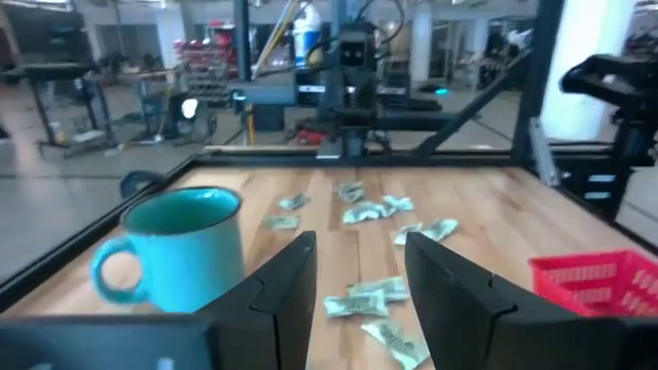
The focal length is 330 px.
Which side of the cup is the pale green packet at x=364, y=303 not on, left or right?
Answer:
Left.
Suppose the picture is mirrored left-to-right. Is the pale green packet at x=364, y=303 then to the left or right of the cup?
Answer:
Left.
